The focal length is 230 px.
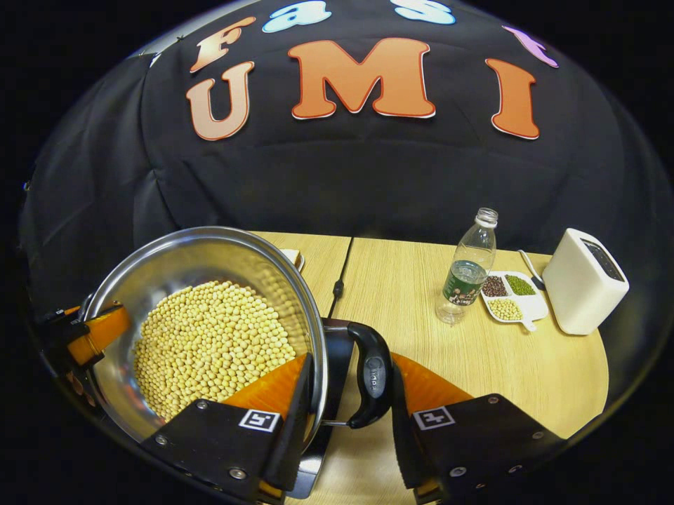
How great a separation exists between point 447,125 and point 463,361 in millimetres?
571

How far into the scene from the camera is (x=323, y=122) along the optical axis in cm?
47.2

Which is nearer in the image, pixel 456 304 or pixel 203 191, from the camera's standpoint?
pixel 456 304

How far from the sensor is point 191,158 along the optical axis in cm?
54.5

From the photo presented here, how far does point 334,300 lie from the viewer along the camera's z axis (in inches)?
15.99

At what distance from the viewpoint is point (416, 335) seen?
0.330 metres

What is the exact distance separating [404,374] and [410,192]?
21.79 inches

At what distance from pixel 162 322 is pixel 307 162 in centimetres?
53.2

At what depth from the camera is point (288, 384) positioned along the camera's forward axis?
8.9 cm

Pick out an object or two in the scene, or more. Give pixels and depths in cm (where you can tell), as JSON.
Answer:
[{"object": "white toaster", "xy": [585, 281]}, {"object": "plastic bottle", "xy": [468, 270], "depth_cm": 27.3}, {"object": "black cable", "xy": [338, 284]}, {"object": "black induction cooktop", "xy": [336, 351]}]

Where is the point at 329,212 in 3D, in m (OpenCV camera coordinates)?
(-0.022, -0.134, 0.646)

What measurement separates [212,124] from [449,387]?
0.759 metres

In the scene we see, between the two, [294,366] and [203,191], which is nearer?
[294,366]

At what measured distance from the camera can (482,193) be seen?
49.6cm

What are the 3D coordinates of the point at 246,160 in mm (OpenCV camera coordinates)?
(-260, -300, 559)

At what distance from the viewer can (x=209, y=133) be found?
0.493m

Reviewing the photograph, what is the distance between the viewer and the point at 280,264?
15.5 centimetres
